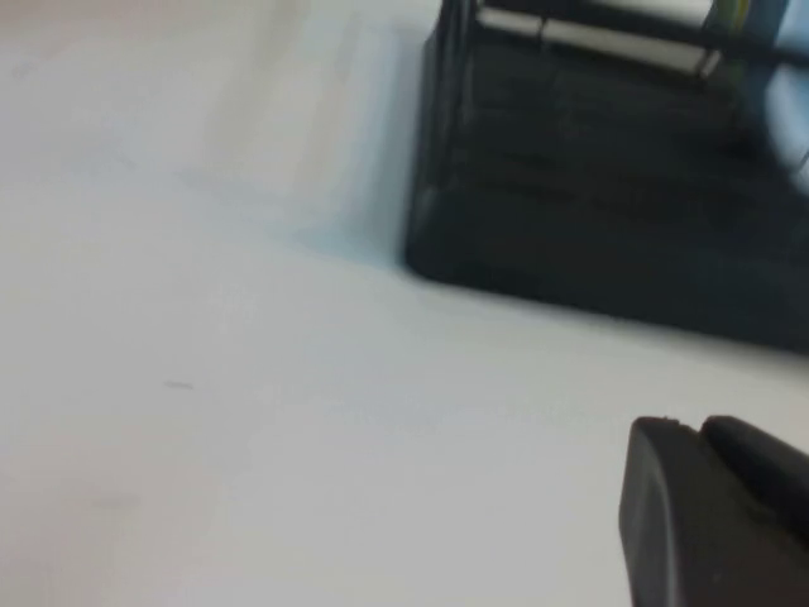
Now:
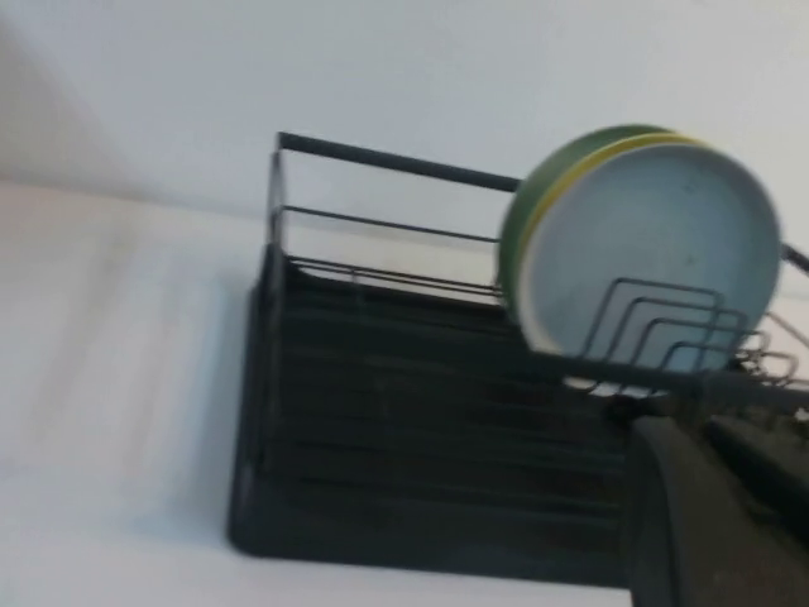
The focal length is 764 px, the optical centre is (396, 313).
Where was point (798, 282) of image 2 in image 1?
out of view
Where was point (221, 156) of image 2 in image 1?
out of view
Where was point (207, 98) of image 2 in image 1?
out of view
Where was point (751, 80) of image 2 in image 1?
out of view
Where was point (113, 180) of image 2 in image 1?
out of view
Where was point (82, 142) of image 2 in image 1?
out of view
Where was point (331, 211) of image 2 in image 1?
out of view
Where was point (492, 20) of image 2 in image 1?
out of view
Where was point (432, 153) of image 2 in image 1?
out of view
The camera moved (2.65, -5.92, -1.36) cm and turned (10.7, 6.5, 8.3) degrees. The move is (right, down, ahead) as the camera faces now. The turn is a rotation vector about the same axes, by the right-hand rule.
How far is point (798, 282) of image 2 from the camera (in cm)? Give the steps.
Same point in image 1: out of view, so can't triangulate
Estimated depth ≈ 85.1 cm
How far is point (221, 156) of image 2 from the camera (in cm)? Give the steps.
Same point in image 1: out of view, so can't triangulate
Estimated depth ≈ 68.6 cm
